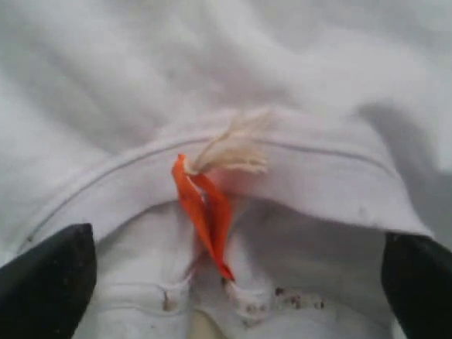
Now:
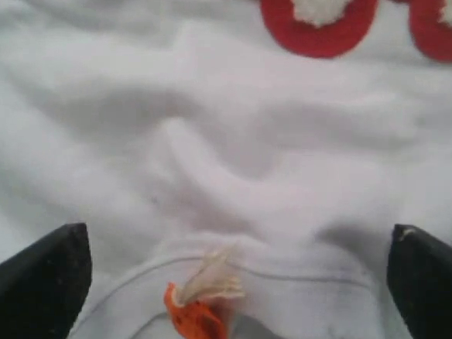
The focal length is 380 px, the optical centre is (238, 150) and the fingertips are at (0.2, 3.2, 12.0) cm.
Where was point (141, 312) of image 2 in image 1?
[135, 200]
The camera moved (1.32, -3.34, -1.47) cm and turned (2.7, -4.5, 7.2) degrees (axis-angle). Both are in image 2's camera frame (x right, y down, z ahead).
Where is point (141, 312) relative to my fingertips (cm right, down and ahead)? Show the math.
In image 1: (135, 200)
Lens distortion: small
With the camera's turn undone = (135, 200) rotated by (-2.7, 4.5, -7.2) degrees = (174, 228)
Shift in y = 228 - 312 = -84 px
Pixels from centre = 228 - 150 = 78 px
Depth = (focal length * move down - pixels from centre * move ahead) / shift = (380 * (-3.34) - 78 * (-1.47)) / (-84) = (-1269.2 - (-114.66)) / (-84) = -1154.54 / (-84) = 13.7 cm
Right of the camera = (x - centre x) * depth / focal length = (141 - 238) * 13.7 / 380 = -3.5 cm
Down from the camera = (y - centre y) * depth / focal length = (312 - 150) * 13.7 / 380 = 5.8 cm
Offset = (right, down, depth) - fingertips = (-3.5, 5.8, 13.7) - (0.2, 3.2, 12.0) = (-3.7, 2.6, 1.7) cm
Between the fingers? no
